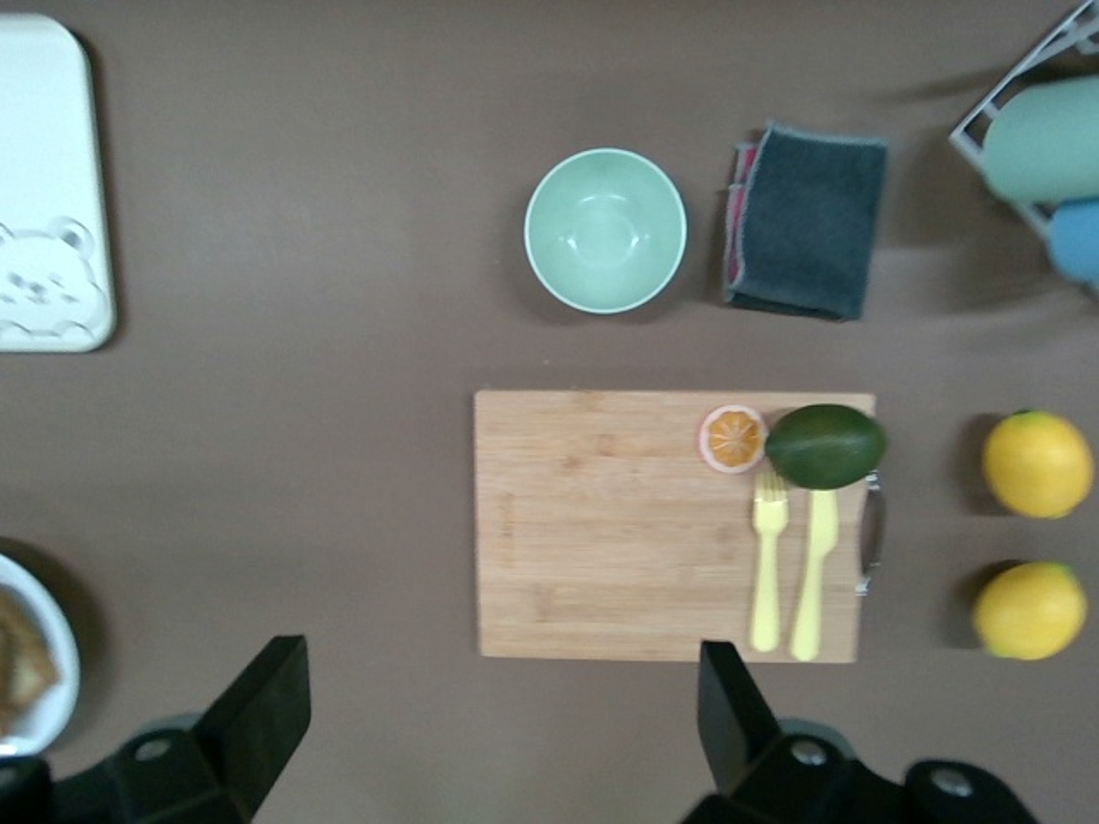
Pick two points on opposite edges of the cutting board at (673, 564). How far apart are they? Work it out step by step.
Real size: about 23.6 cm
Opposite edges: (673, 393), (673, 660)
Size in the image = 660 - 393 = 267 px
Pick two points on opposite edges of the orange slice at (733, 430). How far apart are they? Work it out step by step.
Real size: about 5.6 cm
Opposite edges: (733, 405), (733, 472)
Size in the image = 472 - 405 = 67 px
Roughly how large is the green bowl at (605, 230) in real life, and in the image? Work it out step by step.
Real size: about 12.1 cm
Opposite edges: (548, 288), (663, 173)
Size in the image = sqrt((663 - 548)^2 + (288 - 173)^2) = 163 px
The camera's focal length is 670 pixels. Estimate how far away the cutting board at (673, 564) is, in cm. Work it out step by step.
Distance from the camera = focal length * real size / size in the image = 670 * 23.6 / 267 = 59.2 cm
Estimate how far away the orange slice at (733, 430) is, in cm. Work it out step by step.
Distance from the camera = focal length * real size / size in the image = 670 * 5.6 / 67 = 56.0 cm
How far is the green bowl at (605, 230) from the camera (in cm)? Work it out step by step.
Distance from the camera = focal length * real size / size in the image = 670 * 12.1 / 163 = 49.7 cm
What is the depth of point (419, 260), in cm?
55.8
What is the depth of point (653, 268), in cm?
51.7
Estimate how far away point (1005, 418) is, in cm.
55.1
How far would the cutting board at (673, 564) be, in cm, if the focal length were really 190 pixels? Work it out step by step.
Distance from the camera = focal length * real size / size in the image = 190 * 23.6 / 267 = 16.8 cm
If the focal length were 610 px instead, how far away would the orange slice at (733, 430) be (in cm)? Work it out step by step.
Distance from the camera = focal length * real size / size in the image = 610 * 5.6 / 67 = 51.0 cm
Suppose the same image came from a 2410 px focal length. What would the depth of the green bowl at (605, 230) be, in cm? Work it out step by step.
Distance from the camera = focal length * real size / size in the image = 2410 * 12.1 / 163 = 178.9 cm
